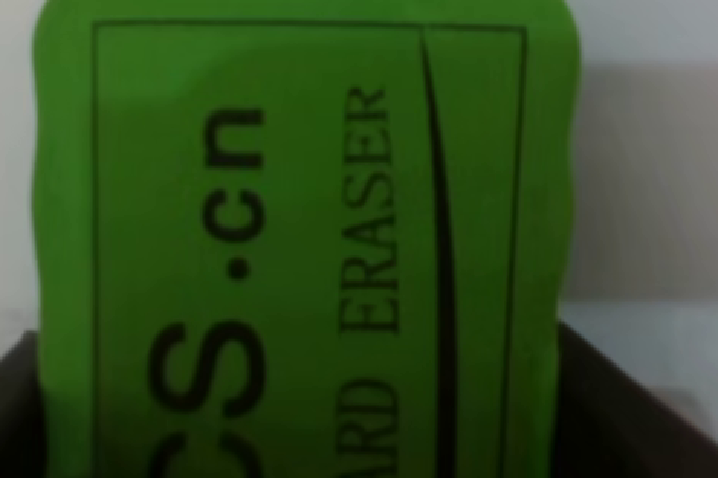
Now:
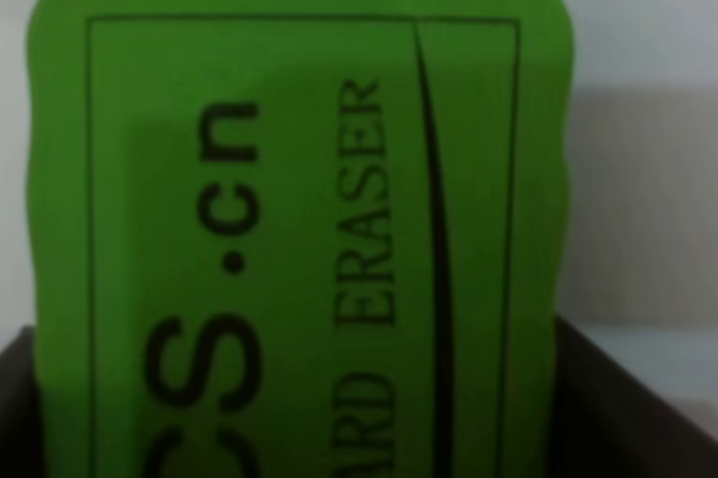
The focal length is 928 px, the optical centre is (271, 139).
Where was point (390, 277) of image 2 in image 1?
moved
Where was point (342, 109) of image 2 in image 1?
[348, 116]
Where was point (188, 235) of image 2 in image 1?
moved
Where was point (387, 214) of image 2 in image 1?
moved
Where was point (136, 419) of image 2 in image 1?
moved
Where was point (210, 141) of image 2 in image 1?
moved
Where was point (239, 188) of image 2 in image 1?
moved
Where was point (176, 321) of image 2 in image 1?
moved
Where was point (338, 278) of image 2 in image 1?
moved
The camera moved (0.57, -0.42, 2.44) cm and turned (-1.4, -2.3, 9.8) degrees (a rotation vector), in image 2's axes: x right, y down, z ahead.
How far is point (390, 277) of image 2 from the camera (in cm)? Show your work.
Same point in image 1: it moved, so can't triangulate
Depth by eye ≈ 9.0 cm
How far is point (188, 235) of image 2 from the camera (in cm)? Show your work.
Same point in image 1: it moved, so can't triangulate
Depth by eye ≈ 8.9 cm
